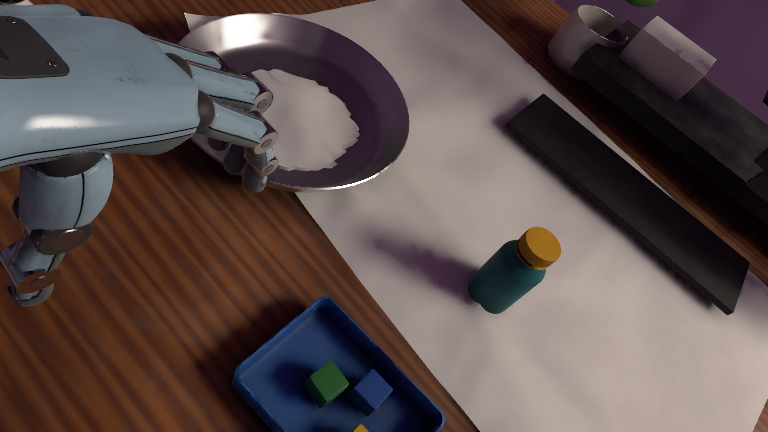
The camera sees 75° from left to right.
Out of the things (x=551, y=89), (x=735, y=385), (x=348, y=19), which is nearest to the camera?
(x=735, y=385)

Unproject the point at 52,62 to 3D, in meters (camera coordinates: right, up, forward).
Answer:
(-0.114, 0.053, 0.172)

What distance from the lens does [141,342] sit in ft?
1.491

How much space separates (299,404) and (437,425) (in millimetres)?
132

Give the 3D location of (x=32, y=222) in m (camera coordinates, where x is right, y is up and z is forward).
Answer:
(-0.141, -0.003, 0.202)

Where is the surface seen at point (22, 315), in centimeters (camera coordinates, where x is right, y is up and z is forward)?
(-31.3, -8.6, 43.5)

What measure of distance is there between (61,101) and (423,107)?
0.624 meters

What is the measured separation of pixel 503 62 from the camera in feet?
3.020

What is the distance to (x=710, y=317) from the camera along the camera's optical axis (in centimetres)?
72.0

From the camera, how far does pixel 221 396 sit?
45.1 centimetres

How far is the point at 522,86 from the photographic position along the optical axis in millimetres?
889

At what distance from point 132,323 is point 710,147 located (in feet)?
2.905

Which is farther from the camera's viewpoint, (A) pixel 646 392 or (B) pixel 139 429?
(A) pixel 646 392

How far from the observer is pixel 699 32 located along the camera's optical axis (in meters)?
1.361

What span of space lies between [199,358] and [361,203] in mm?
254

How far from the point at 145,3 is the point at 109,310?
460 millimetres

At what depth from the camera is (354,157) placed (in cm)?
64.6

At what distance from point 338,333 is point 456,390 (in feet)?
0.450

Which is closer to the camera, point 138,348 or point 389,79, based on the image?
point 138,348

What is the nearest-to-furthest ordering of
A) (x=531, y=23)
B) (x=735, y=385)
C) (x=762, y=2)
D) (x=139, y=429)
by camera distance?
(x=139, y=429) → (x=735, y=385) → (x=531, y=23) → (x=762, y=2)

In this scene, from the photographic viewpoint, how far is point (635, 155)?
89.2 centimetres

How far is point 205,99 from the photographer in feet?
0.724
